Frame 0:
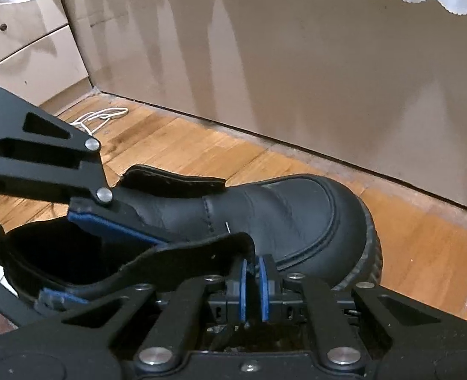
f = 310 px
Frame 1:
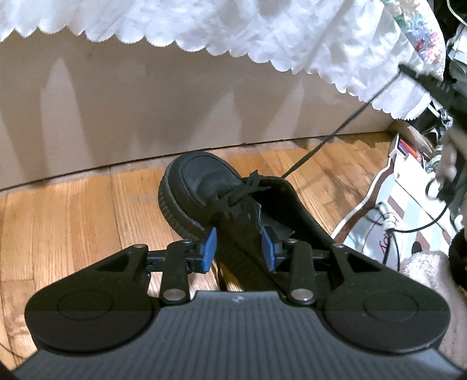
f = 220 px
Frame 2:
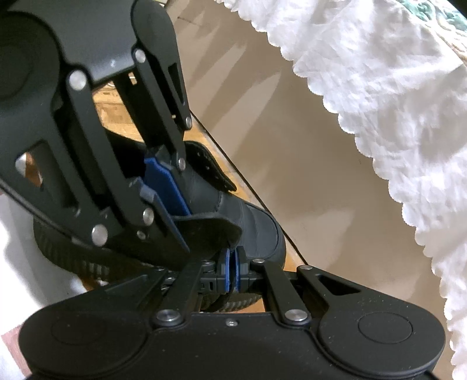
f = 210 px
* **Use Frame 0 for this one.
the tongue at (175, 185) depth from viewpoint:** 194mm.
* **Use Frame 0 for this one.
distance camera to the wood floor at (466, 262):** 207mm.
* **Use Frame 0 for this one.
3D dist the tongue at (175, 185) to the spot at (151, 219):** 27mm.
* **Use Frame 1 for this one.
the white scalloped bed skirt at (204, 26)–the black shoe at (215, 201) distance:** 189mm.
